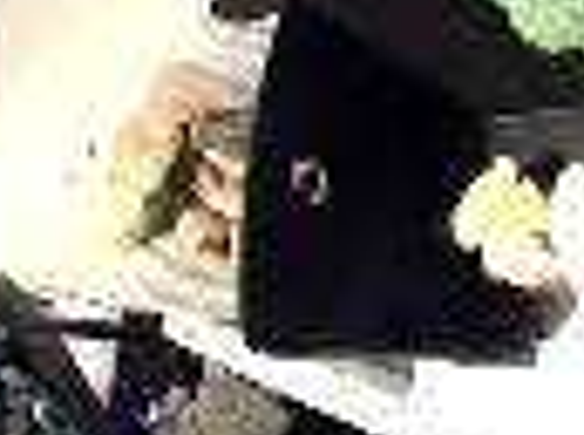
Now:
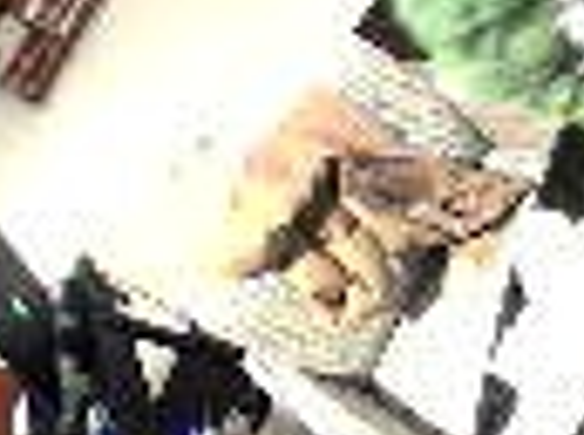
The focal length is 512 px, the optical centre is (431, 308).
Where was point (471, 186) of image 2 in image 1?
hidden
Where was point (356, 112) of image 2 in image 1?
[202, 76]
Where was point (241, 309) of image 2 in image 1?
[141, 277]
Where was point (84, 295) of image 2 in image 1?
[8, 307]
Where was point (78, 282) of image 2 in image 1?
out of view
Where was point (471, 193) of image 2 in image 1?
hidden
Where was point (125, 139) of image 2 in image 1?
[14, 162]
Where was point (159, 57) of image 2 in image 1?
[28, 76]
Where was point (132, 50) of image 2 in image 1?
out of view
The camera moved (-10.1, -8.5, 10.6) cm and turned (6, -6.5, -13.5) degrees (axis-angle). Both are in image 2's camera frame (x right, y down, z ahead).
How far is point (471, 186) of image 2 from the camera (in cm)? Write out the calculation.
Same point in image 1: hidden, so can't triangulate
Depth by eye ≈ 92.5 cm
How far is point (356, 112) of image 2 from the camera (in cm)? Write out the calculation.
Same point in image 1: (202, 76)
Lens distortion: too large to triangulate
Depth by eye ≈ 91.0 cm
